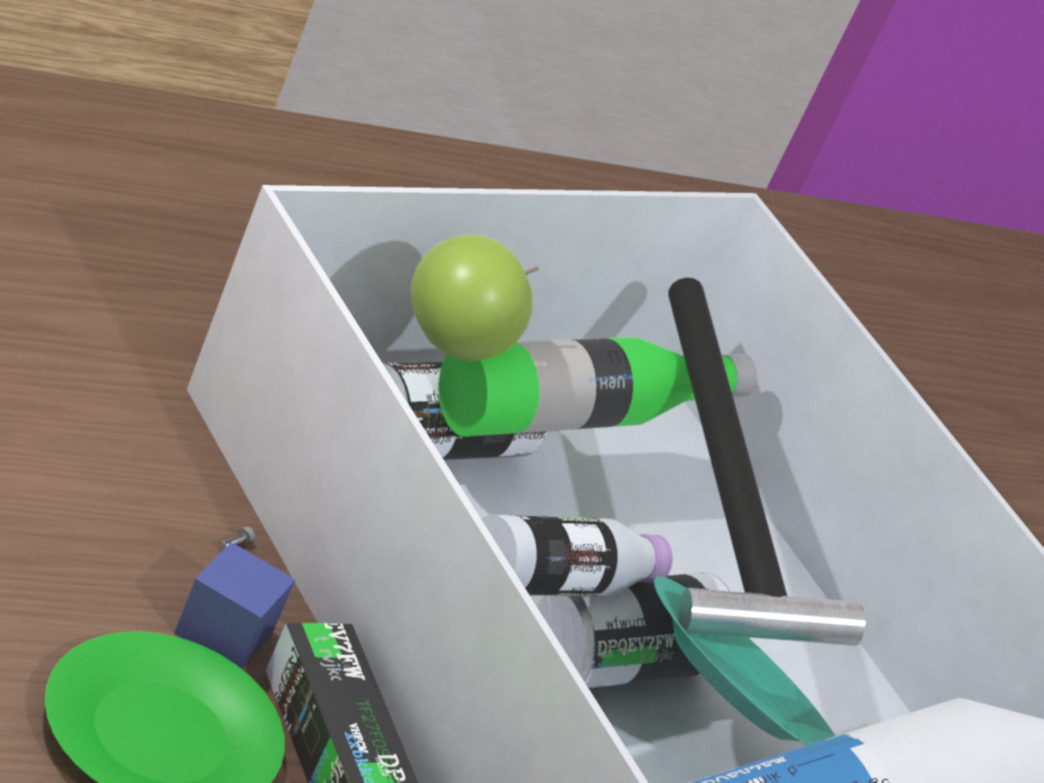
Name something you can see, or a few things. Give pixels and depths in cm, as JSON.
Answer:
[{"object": "bolt", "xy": [241, 538], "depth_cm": 172.1}, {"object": "plate", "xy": [162, 713], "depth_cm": 158.0}]

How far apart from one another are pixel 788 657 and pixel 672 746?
5.88 inches

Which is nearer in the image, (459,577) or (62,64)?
(459,577)

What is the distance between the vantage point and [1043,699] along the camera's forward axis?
68.26 inches

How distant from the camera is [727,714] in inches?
69.52

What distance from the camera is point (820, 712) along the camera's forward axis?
5.912ft

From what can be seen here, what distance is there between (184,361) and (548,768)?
491 millimetres

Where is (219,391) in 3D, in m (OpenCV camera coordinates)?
(-0.197, 0.000, 1.795)

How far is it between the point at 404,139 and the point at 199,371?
0.433m

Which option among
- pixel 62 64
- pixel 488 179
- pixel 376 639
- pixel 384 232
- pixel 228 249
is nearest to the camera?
pixel 376 639

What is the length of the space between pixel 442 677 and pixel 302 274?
0.280m

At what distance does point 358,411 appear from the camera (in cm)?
165.0

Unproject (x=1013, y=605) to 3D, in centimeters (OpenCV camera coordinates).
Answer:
(31.3, 13.7, 175.3)

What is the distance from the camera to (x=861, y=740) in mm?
1557

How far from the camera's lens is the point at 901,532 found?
183.9cm

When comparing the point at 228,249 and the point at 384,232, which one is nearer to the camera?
the point at 384,232

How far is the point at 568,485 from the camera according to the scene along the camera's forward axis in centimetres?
189.9

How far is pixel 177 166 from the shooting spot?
2.041 m
